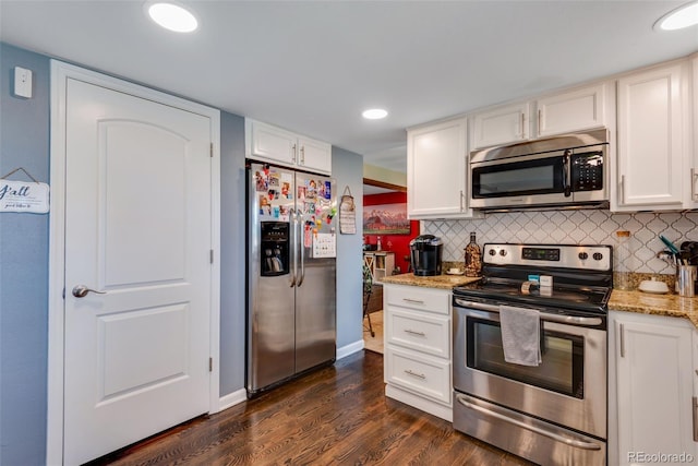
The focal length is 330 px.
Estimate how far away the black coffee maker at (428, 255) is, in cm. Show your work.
Edge pixels: (426, 234), (426, 276)
Actual span ≈ 34.3 cm
Span in pixels = 276 - 234 = 42 px
Depth = focal length * actual span / span in pixels = 330 * 34.3 / 42 = 269.5 cm
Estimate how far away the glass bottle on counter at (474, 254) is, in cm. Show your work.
Edge pixels: (473, 231), (473, 276)
Actual span ≈ 36.1 cm
Span in pixels = 276 - 231 = 45 px
Depth = focal length * actual span / span in pixels = 330 * 36.1 / 45 = 264.7 cm
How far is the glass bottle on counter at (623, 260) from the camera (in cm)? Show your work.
Edge pixels: (623, 230), (623, 289)
Actual span ≈ 38.0 cm
Span in pixels = 289 - 230 = 59 px
Depth = focal length * actual span / span in pixels = 330 * 38.0 / 59 = 212.5 cm
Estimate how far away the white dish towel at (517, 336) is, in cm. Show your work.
Edge pixels: (519, 307), (521, 365)
Actual span ≈ 32.4 cm
Span in pixels = sqrt((521 - 519)^2 + (365 - 307)^2) = 58 px
Depth = focal length * actual span / span in pixels = 330 * 32.4 / 58 = 184.3 cm
